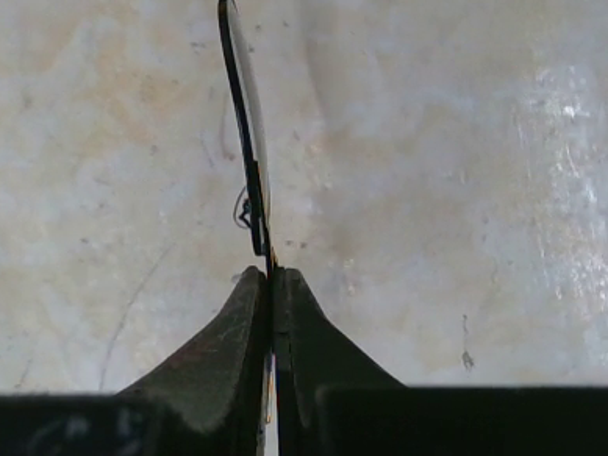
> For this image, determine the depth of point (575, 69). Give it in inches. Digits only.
8.0
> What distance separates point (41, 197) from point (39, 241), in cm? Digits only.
1.9
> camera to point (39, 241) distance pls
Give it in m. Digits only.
0.255
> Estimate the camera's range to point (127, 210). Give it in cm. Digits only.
24.4
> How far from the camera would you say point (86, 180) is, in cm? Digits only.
24.5
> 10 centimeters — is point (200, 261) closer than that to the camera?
No.
